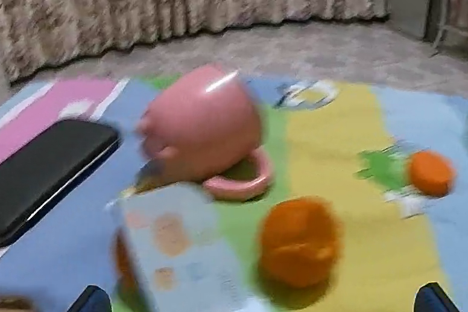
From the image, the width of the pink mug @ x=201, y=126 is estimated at 8.0 centimetres.
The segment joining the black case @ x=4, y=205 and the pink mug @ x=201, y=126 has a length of 15.8 centimetres.
